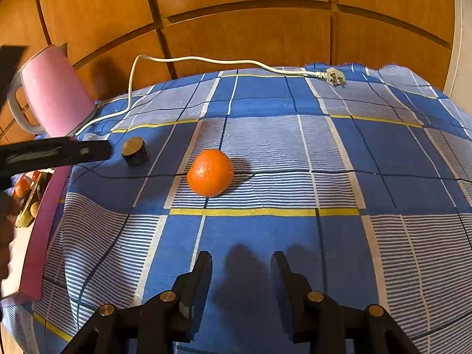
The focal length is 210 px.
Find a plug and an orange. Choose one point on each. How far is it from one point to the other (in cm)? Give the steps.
Plug: at (335, 77), depth ≈ 29.8 cm
Orange: at (211, 172), depth ≈ 16.1 cm
Difference across the image ≈ 27.8 cm
Depth difference = 29.8 − 16.1 = 13.7 cm
Total distance = √(difference across the image² + depth difference²) = √(27.8² + 13.7²) = 31.0 cm
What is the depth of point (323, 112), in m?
0.249
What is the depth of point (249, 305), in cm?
12.1
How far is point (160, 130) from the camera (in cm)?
27.5
